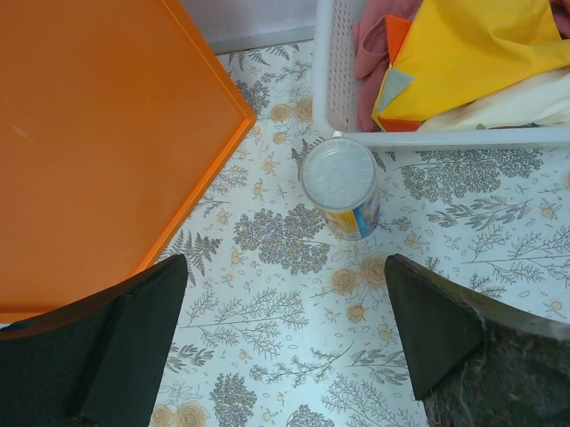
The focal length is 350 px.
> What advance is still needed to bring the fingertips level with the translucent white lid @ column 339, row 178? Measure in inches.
5.2 in more.
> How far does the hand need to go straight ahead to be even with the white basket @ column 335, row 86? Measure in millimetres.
Still 279 mm.
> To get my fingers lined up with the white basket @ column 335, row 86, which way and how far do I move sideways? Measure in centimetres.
For the white basket @ column 335, row 86: 5.2 cm right.
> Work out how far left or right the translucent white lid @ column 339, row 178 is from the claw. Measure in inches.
It's 1.7 in right.
